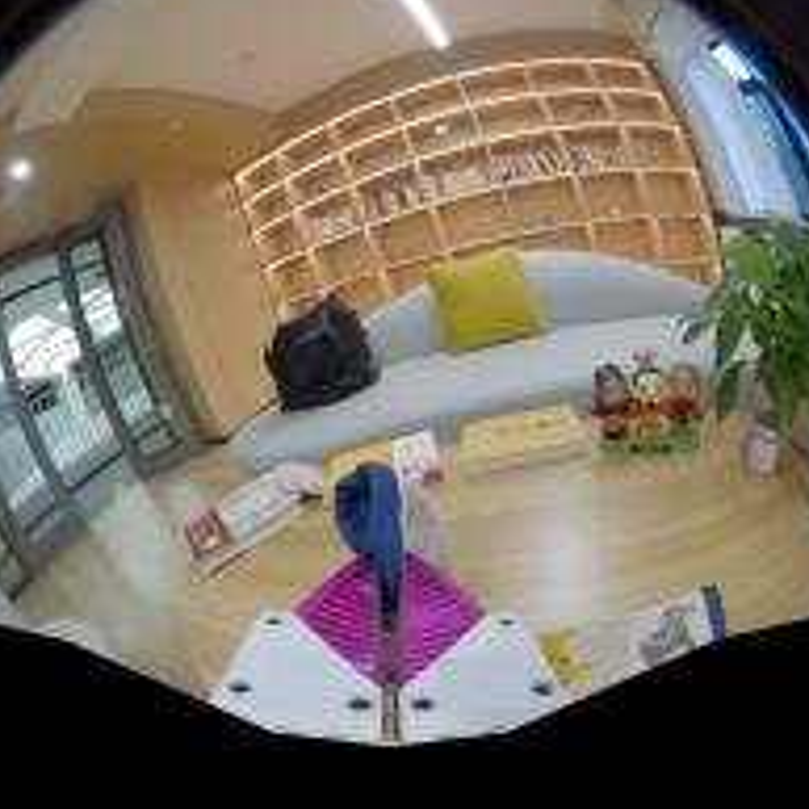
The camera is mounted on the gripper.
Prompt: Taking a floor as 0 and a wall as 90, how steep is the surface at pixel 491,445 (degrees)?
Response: about 3 degrees

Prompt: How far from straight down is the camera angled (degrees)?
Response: about 70 degrees

